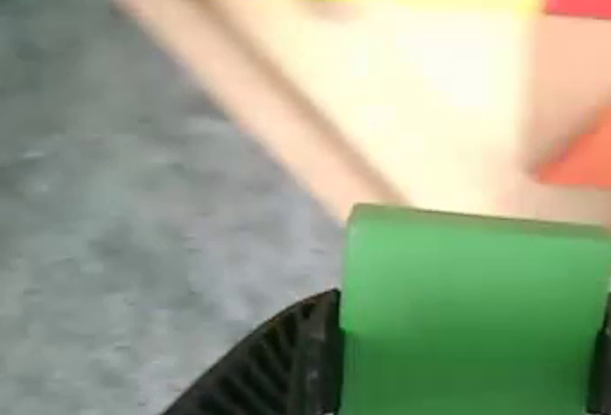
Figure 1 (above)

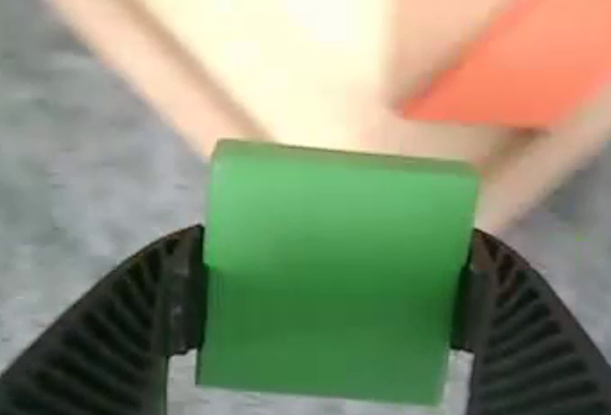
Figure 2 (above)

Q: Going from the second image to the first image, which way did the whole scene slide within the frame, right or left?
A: Right
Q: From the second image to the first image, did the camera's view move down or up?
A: Up
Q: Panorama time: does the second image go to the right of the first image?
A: Yes
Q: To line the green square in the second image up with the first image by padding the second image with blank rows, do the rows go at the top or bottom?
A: Top
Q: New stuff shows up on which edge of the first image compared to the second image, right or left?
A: Left
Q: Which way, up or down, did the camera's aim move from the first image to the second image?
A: Down
